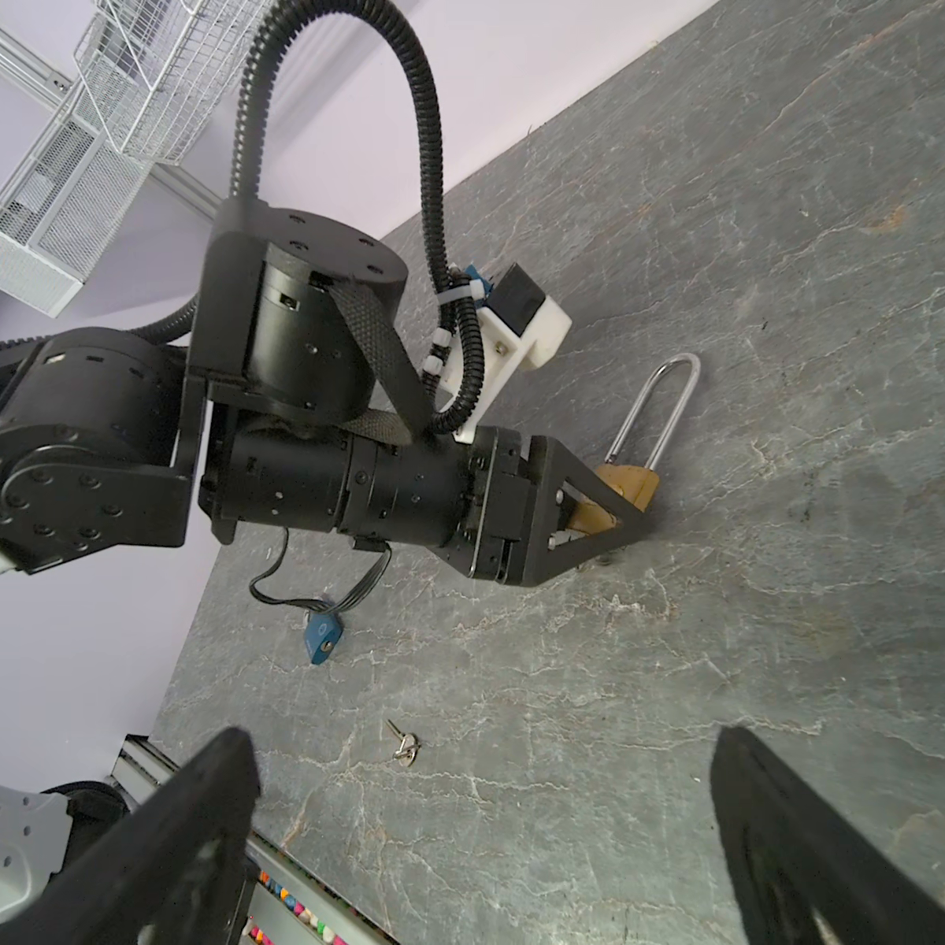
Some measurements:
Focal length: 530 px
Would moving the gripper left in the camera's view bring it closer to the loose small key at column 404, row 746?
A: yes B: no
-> A
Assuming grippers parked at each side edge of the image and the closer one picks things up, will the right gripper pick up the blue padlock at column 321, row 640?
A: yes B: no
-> B
